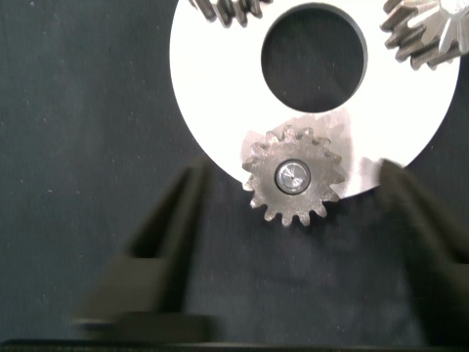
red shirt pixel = not in this picture
